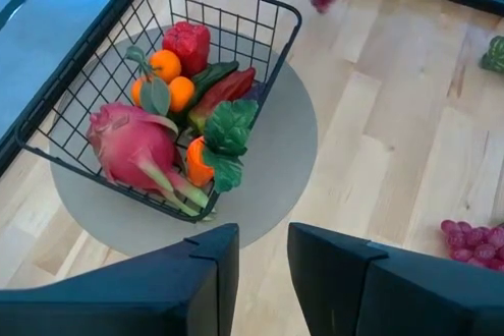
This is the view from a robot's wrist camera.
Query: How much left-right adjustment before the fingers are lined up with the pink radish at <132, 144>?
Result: Something like 12.1 centimeters left.
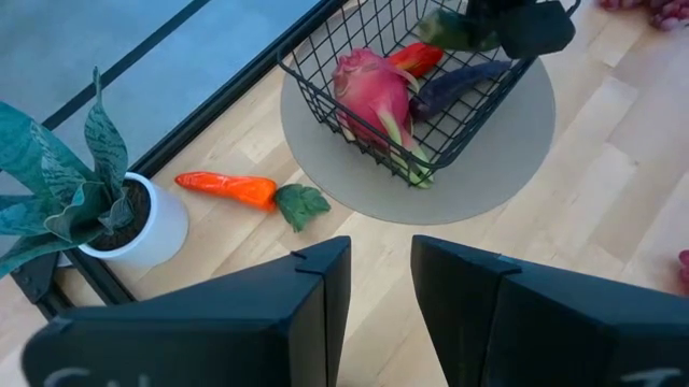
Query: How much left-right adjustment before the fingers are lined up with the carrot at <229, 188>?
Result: Something like 15.5 centimeters left.
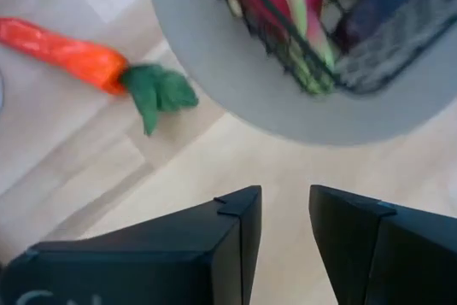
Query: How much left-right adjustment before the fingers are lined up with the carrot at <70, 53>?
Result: Something like 17.3 centimeters left.
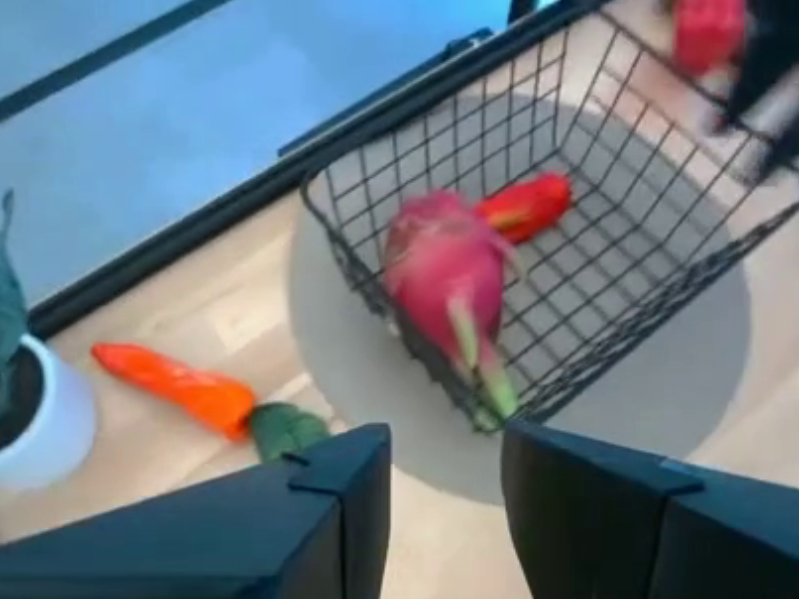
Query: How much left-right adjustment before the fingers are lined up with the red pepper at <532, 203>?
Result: Something like 10.8 centimeters right.
